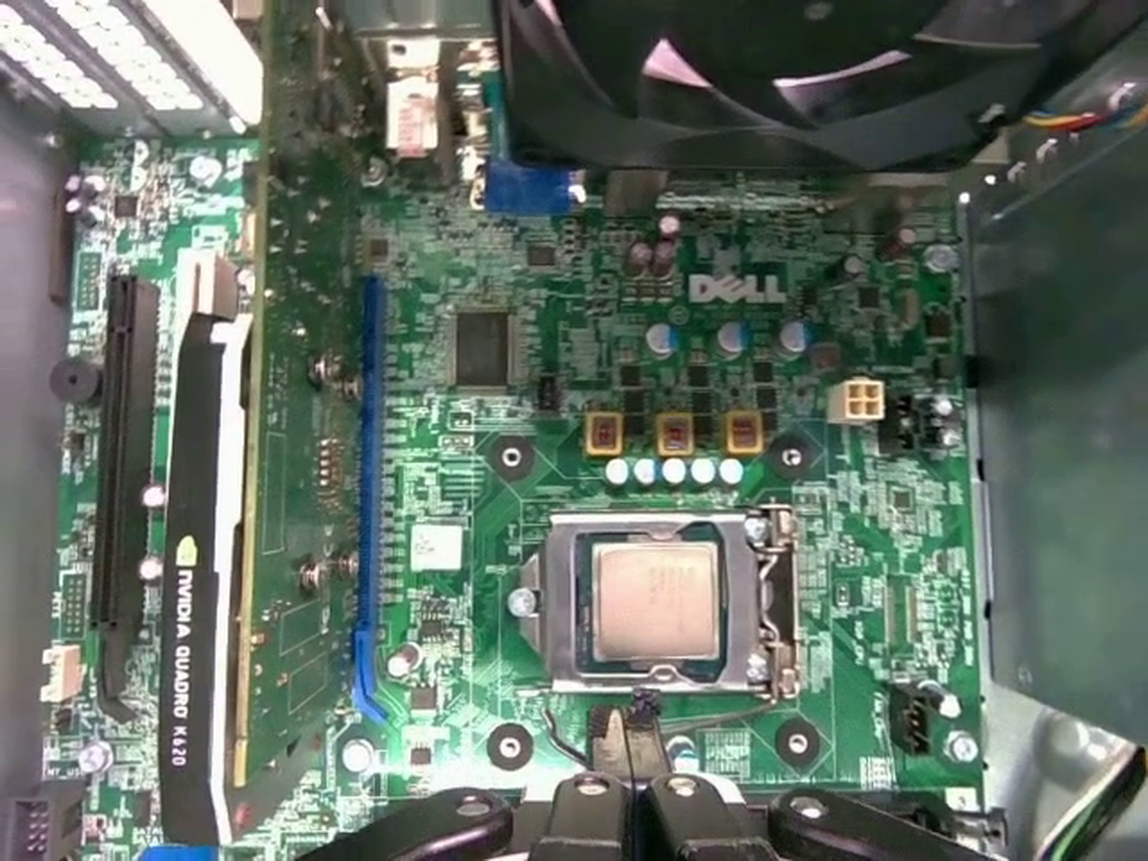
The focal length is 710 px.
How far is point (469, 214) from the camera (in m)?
0.196
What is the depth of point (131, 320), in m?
0.180
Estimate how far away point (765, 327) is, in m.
0.196
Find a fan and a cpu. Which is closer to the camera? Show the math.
Fan: pixel (754, 74), depth ≈ 11.5 cm
Cpu: pixel (655, 601), depth ≈ 18.2 cm
Comparison: 11.5 < 18.2
Closer to the camera: fan
